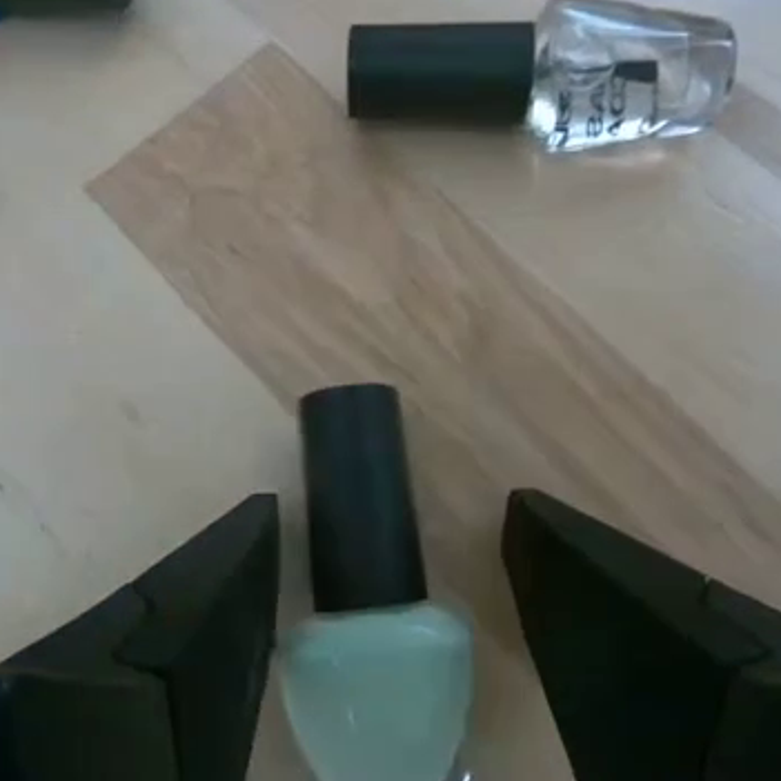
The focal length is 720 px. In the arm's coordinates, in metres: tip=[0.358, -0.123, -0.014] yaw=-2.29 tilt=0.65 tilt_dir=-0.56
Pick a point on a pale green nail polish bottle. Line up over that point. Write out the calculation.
Pale green nail polish bottle: at (372, 635)
Spot straight below the gripper: (402, 521)
Gap right in the picture ≈ -0.004 m
Gap up in the picture ≈ -0.015 m
Picture right, in the arm's axes = (cos(yaw), sin(yaw)) = (cos(-2.29), sin(-2.29)) = (-0.659, -0.752)
Picture up, in the arm's axes = (-sin(yaw), cos(yaw)) = (0.752, -0.659)
Move = gap right * picture right + gap up * picture up = -0.004 * (-0.659, -0.752) + (-0.015) * (0.752, -0.659) = (-0.009, 0.013) m
Target = tip + move = (0.358, -0.123) + (-0.009, 0.013) = (0.349, -0.110) m
Distance to move = sqrt((-0.009)^2 + 0.013^2) = 0.016 m
Already lined up (within 0.02 m)? 0.016 < 0.02, so yes
